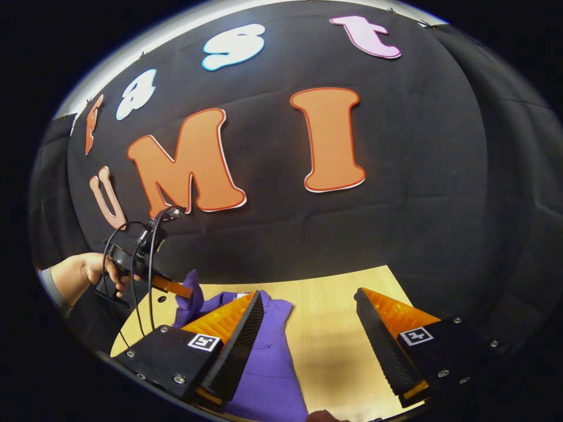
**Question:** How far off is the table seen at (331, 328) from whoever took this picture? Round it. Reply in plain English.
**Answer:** Measured from the camera, the table seen at (331, 328) is 42 cm away.

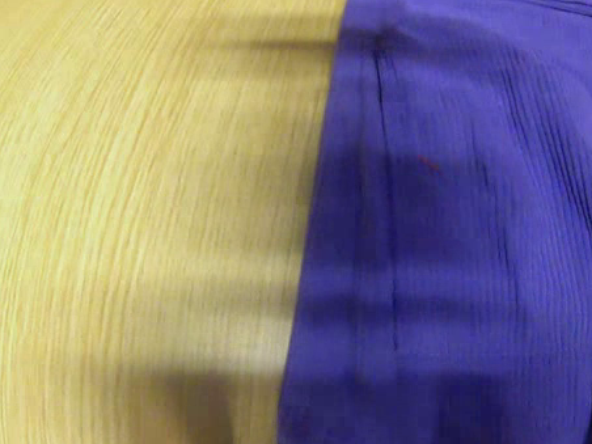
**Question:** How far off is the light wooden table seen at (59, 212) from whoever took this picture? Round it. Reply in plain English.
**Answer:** Measured from the camera, the light wooden table seen at (59, 212) is 15 cm away.

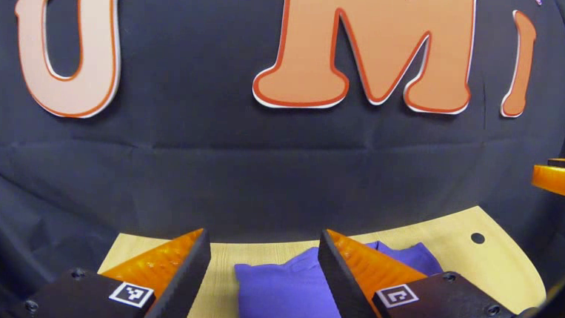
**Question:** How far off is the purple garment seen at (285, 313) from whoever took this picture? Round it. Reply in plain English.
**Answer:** Measured from the camera, the purple garment seen at (285, 313) is 35 cm away.

